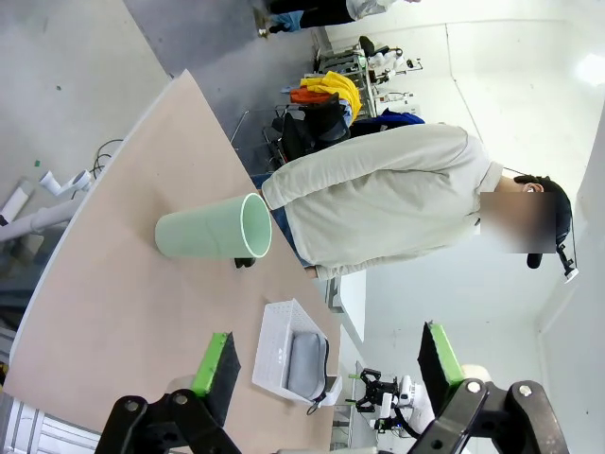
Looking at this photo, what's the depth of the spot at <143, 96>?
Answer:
152.7 cm
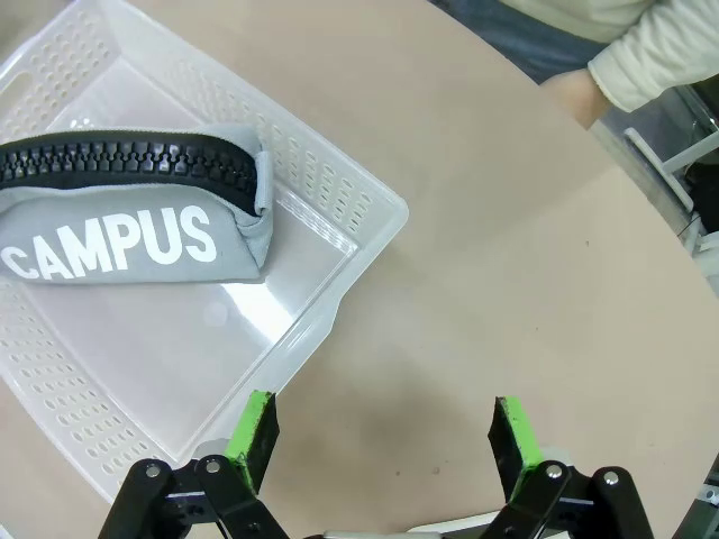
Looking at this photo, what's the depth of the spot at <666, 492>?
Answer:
22.3 cm
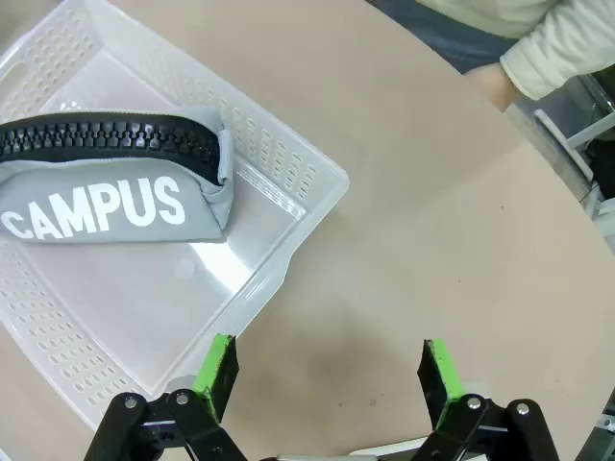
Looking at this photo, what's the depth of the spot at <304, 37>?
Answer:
28.3 cm
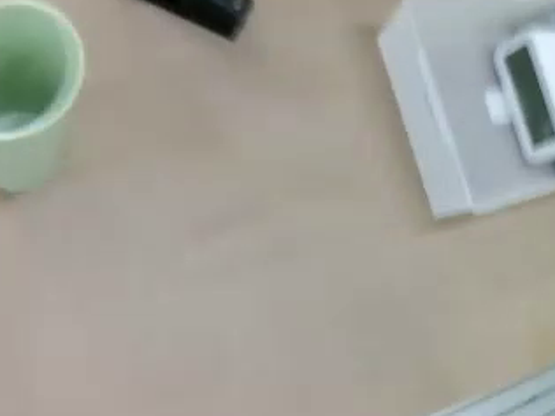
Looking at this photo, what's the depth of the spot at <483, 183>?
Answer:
62.9 cm
